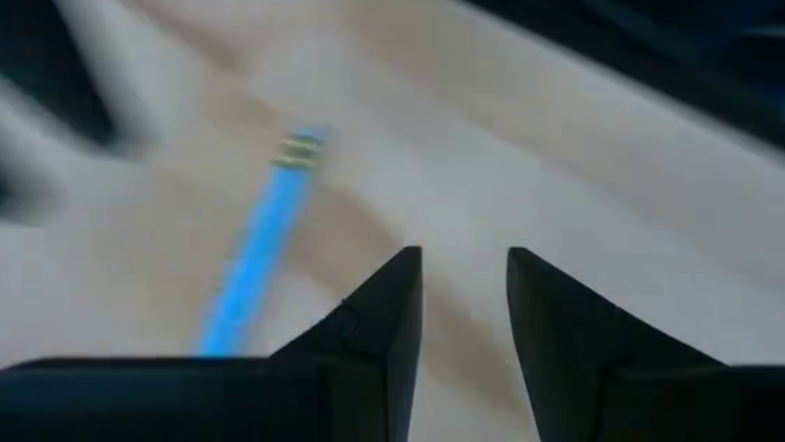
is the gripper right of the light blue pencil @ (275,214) Yes
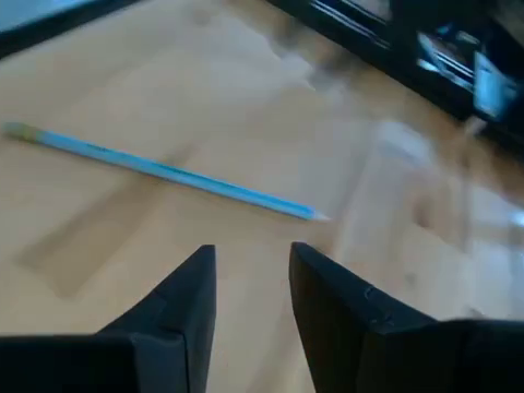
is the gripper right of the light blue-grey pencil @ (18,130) Yes
